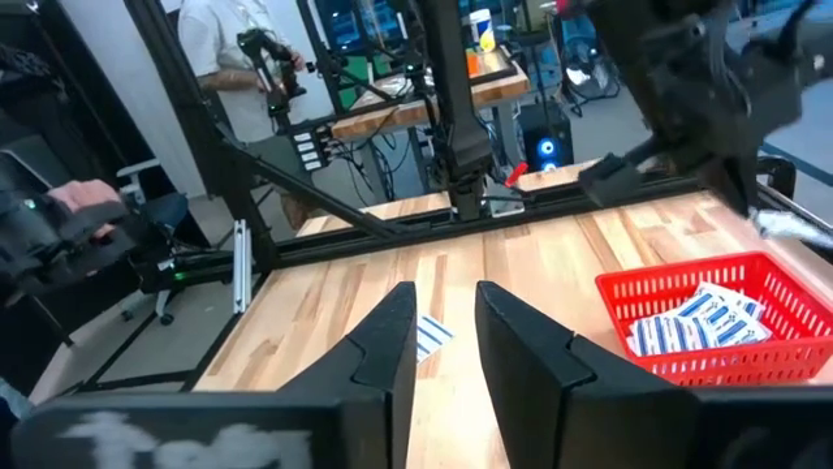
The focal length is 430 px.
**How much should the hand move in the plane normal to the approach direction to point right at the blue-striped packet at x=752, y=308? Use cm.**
right 28.6 centimetres, down 13.6 centimetres

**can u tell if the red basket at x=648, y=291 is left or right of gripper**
right

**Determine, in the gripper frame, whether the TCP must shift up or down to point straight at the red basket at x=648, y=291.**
down

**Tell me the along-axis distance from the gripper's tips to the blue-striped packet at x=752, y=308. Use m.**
0.224 metres

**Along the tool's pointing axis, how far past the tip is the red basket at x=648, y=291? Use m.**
0.273 metres

